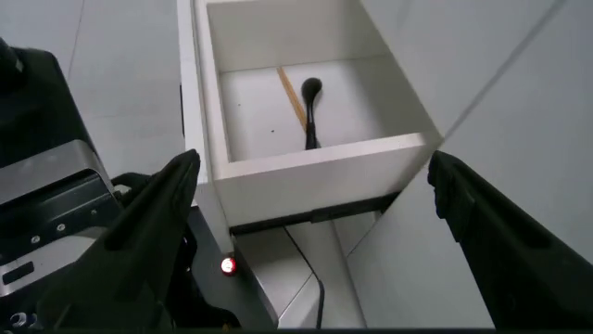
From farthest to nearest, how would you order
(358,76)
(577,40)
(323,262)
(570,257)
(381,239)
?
(323,262), (358,76), (381,239), (577,40), (570,257)

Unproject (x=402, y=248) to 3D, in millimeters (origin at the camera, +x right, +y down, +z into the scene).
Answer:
(142, 105, 393)

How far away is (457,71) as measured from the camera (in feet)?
0.821

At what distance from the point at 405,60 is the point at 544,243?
27.9 cm

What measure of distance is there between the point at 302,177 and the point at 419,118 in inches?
11.00

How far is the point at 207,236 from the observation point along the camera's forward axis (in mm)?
535

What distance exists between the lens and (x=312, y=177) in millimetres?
344

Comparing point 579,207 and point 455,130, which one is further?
point 455,130

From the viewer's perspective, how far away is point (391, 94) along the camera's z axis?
0.536 m

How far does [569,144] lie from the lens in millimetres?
173

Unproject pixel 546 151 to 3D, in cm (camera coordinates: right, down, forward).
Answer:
(15.9, -1.0, 18.7)

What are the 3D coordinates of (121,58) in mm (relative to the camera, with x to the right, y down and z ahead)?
(-622, -394, 1076)

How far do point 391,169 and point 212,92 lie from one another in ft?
0.775

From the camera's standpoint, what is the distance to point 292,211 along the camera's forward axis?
0.415 m

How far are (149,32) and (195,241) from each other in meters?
0.950

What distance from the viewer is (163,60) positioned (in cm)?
105.4

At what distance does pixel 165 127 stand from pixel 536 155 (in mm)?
923

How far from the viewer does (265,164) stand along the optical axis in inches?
12.31

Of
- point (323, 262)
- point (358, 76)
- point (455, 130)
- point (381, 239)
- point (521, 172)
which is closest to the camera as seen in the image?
point (521, 172)

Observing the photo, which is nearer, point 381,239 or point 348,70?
point 381,239

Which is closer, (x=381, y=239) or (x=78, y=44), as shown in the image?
(x=381, y=239)

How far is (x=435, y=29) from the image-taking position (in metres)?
0.268

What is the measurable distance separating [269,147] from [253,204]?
0.466ft
